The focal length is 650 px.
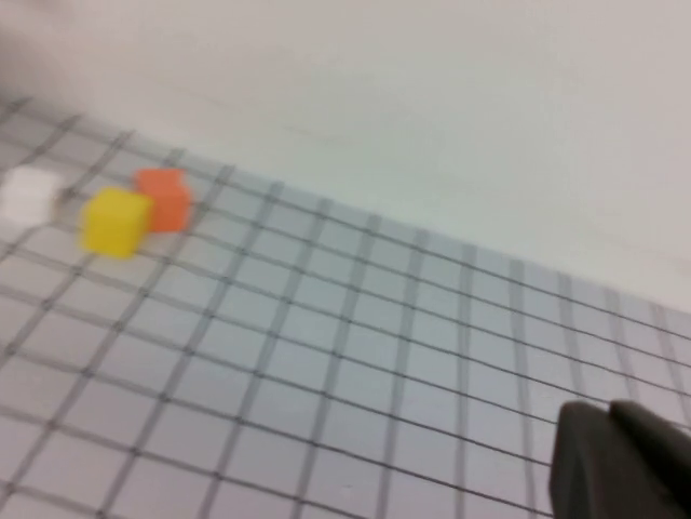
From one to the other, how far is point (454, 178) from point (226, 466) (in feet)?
1.113

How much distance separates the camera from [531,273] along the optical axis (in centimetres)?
63.8

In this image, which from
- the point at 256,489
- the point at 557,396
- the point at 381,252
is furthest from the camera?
the point at 381,252

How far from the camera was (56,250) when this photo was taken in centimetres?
47.6

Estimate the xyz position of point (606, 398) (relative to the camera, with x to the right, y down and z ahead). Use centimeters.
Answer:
(21.2, 10.1, 53.4)

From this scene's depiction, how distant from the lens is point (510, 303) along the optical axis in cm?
59.1

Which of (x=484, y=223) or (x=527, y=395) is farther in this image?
(x=484, y=223)

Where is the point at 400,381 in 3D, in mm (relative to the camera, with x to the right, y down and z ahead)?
(41, 79, 480)

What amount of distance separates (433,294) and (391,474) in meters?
0.193

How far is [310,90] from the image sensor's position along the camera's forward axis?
56.7cm

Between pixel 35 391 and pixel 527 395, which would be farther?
pixel 527 395

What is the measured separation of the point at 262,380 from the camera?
0.443 metres

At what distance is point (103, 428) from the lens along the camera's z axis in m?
0.382

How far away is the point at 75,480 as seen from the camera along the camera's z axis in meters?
0.354

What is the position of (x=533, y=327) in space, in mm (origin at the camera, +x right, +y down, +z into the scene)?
(167, 47, 576)

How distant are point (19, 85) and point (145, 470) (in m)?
0.412

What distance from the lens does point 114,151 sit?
1.922ft

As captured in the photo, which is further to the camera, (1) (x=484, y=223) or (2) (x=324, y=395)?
(1) (x=484, y=223)

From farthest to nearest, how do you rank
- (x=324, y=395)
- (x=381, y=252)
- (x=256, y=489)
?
(x=381, y=252) > (x=324, y=395) > (x=256, y=489)

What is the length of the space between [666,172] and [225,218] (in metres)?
0.383

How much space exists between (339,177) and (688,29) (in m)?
0.304

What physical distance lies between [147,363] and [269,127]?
262 millimetres

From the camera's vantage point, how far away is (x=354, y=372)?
1.551ft
